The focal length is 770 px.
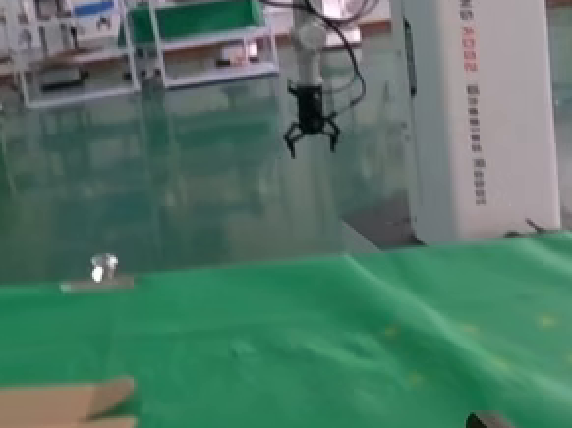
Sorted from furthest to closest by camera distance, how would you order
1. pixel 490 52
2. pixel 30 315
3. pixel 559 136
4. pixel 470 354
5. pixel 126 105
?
pixel 126 105 → pixel 559 136 → pixel 490 52 → pixel 30 315 → pixel 470 354

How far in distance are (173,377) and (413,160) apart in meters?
1.301

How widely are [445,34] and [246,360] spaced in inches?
45.31

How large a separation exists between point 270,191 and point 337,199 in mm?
342

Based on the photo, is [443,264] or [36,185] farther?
[36,185]

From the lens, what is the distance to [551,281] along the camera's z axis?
0.689 m

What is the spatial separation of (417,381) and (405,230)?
56.19 inches

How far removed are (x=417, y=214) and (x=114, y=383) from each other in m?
1.371

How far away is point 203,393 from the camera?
56.5cm

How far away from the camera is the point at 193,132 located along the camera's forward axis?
14.900 feet

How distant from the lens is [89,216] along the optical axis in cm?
330.9

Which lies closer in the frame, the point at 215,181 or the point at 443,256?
the point at 443,256

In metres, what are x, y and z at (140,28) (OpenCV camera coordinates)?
(-1.095, -1.402, 5.654)

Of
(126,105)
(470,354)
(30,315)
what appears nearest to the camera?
(470,354)

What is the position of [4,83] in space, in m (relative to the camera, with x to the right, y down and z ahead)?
(-2.319, -1.067, 6.069)

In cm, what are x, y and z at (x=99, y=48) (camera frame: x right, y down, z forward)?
(-147.3, -130.9, 589.1)

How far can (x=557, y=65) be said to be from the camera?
15.744 feet

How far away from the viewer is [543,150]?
1679 mm

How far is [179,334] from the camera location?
65.2cm

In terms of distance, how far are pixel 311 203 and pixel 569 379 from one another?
2643mm

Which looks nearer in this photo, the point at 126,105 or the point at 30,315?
the point at 30,315

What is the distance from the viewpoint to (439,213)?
1759 millimetres

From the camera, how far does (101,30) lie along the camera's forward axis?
6061 millimetres
